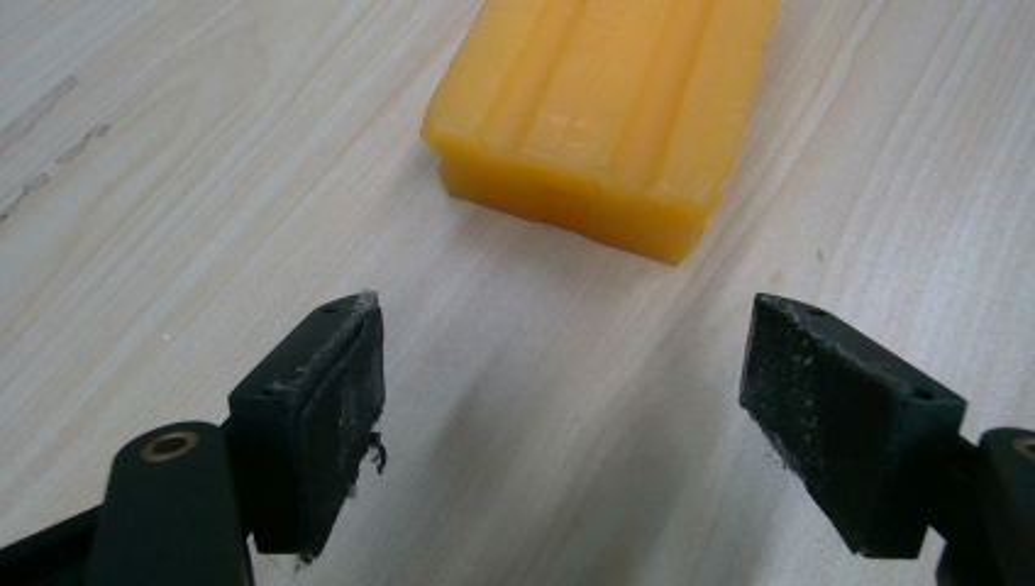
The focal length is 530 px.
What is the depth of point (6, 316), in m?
0.149
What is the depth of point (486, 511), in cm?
12.2
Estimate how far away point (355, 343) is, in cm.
8.4
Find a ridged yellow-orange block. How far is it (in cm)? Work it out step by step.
Location: (587, 115)
Endpoints: (457, 53), (738, 136)
Apparent size = sqrt((738 - 457)**2 + (136 - 53)**2) = 293 px
True size ~ 6.9 cm
Distance = focal length * true size / apparent size = 530 * 6.9 / 293 = 12.5 cm
